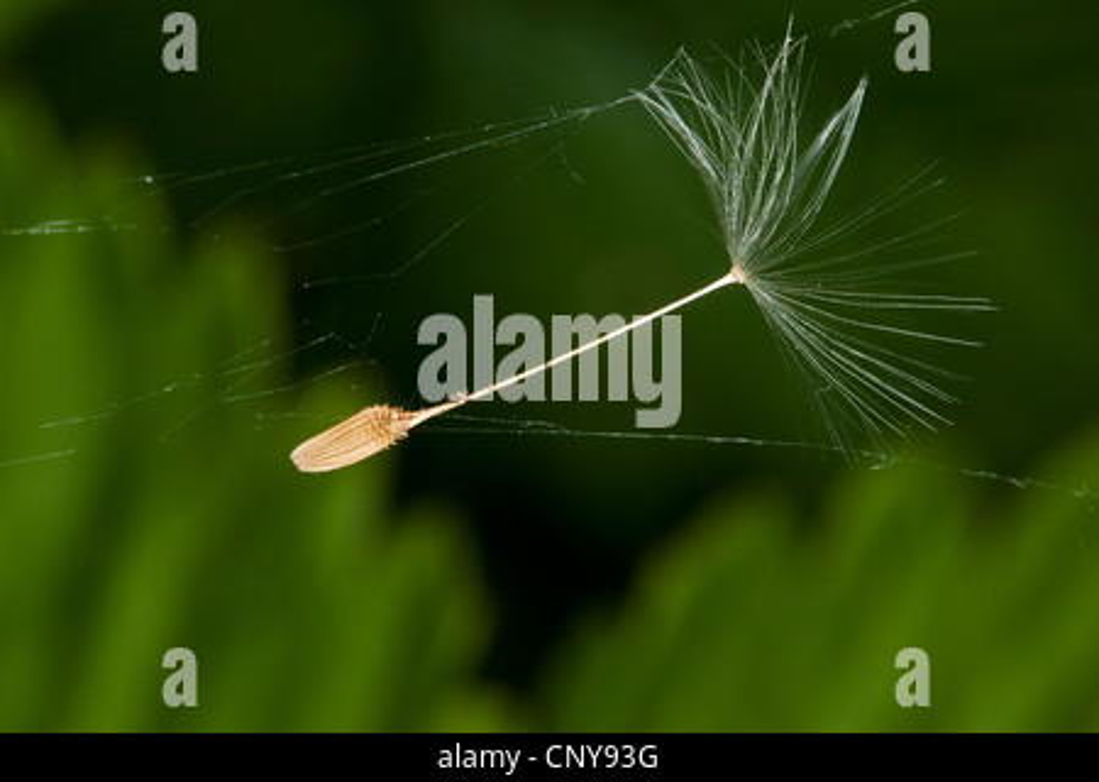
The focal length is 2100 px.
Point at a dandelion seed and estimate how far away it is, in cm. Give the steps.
Position in the image: (765, 260)
Edge pixels: (291, 455), (926, 186)
Size in pixels = sqrt((926 - 291)**2 + (455 - 186)**2) = 690 px
True size ~ 1.8 cm
Distance = focal length * true size / size in pixels = 2100 * 1.8 / 690 = 5.5 cm
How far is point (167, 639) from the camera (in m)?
0.045
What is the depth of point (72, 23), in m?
0.058
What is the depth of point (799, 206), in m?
0.055
